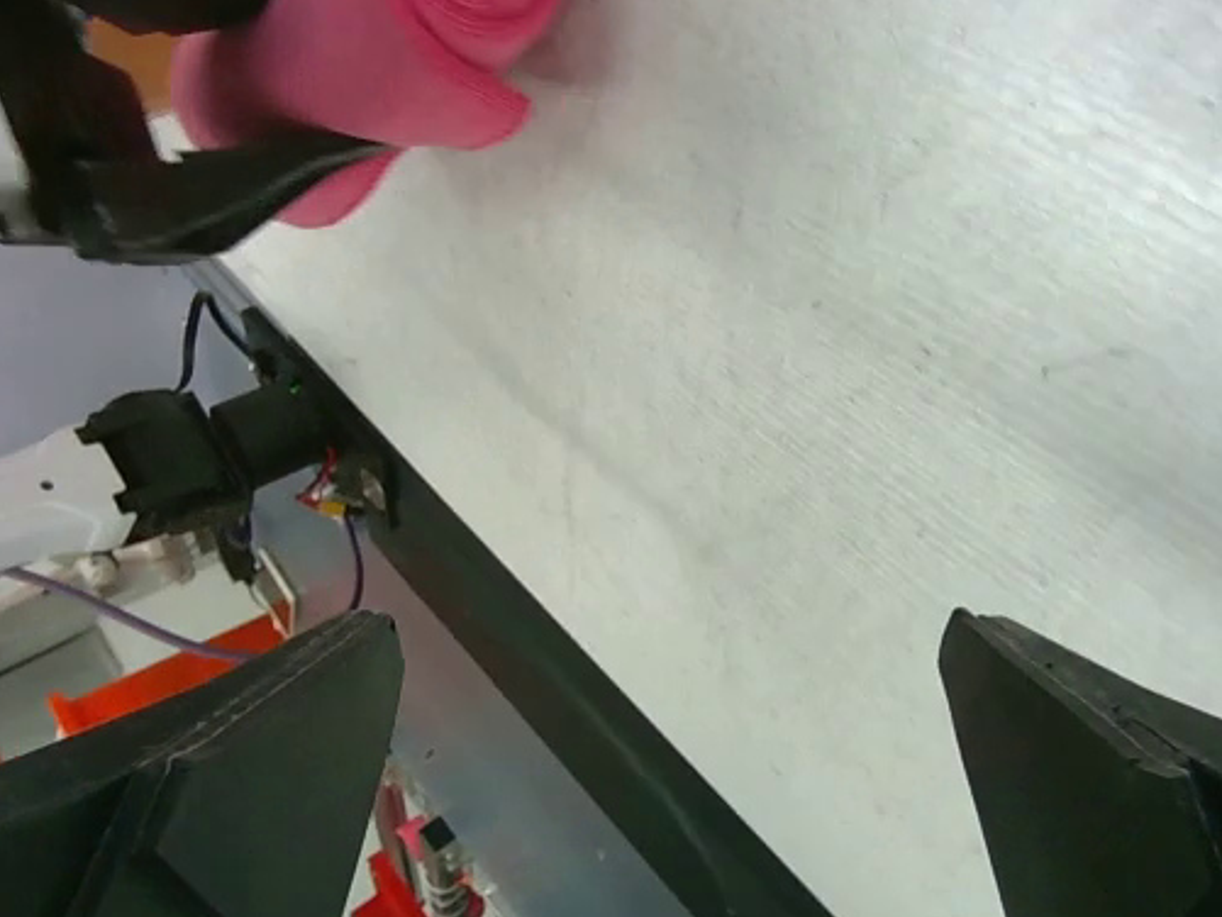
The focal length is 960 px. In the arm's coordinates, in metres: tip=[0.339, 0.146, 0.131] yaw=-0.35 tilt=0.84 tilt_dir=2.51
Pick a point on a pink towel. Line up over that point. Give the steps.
Pink towel: pixel (381, 37)
Spot straight below the gripper: (1069, 350)
Error right in the image: about -0.172 m
Error up in the image: about 0.048 m
Image right, in the arm's axes = (cos(yaw), sin(yaw)) = (cos(-0.35), sin(-0.35)) = (0.939, -0.343)
Image up, in the arm's axes = (-sin(yaw), cos(yaw)) = (0.343, 0.939)
Move = error right * image right + error up * image up = -0.172 * (0.939, -0.343) + 0.048 * (0.343, 0.939) = (-0.145, 0.104) m
Goal = tip + move = (0.339, 0.146) + (-0.145, 0.104) = (0.194, 0.250) m
Length of the move = sqrt((-0.145)^2 + 0.104^2) = 0.178 m
Lined up to begin with (within 0.02 m)? 0.178 >= 0.02, so no
